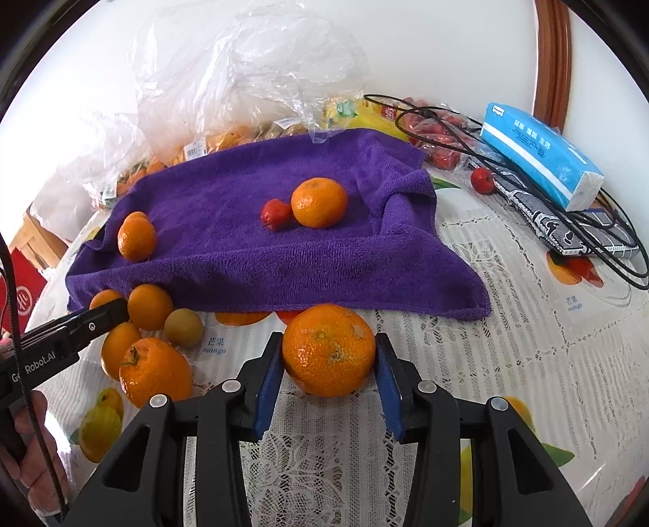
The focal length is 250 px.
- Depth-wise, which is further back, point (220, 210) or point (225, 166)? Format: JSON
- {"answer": "point (225, 166)"}
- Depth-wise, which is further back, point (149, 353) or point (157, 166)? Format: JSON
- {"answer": "point (157, 166)"}
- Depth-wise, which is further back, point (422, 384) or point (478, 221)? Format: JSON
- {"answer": "point (478, 221)"}
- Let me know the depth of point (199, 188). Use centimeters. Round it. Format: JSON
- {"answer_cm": 27}
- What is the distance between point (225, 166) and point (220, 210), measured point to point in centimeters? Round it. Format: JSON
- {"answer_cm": 9}
